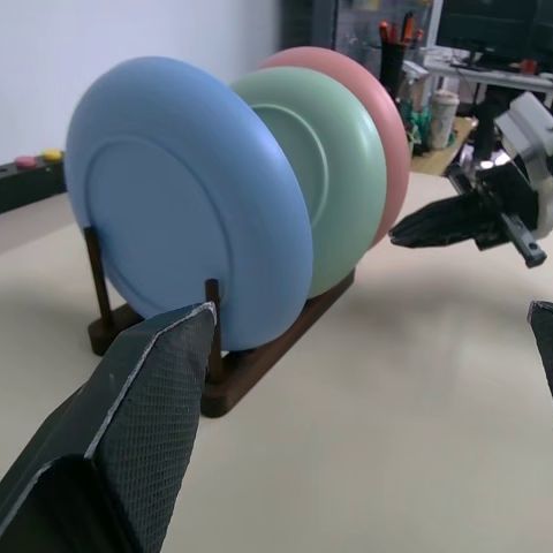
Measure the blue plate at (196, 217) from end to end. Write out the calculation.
Real span: about 16.7 cm
Edges: (114, 68), (265, 341)
Apparent span = sqrt((265 - 114)^2 + (341 - 68)^2) = 312 px
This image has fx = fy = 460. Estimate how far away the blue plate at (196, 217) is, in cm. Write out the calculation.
Distance from the camera = focal length * real span / apparent span = 460 * 16.7 / 312 = 24.6 cm
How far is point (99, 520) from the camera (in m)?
0.059
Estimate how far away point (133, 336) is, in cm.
7.6
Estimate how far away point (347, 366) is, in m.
0.323
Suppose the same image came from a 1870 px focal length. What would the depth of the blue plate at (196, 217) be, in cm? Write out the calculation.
Distance from the camera = focal length * real span / apparent span = 1870 * 16.7 / 312 = 100.1 cm
